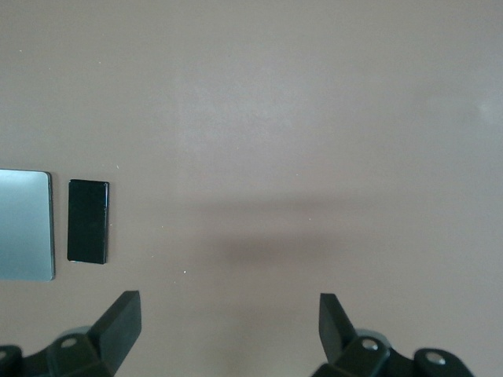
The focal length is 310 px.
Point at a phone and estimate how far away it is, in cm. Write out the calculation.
Location: (88, 195)
Endpoints: (86, 261), (88, 180)
Size in the image = √((88 - 86)² + (261 - 180)²) = 81 px
Real size ≈ 15.5 cm
Distance = focal length × real size / size in the image = 310 × 15.5 / 81 = 59.3 cm
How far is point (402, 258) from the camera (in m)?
0.575
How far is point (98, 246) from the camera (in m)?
0.572
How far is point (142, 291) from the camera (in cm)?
58.9
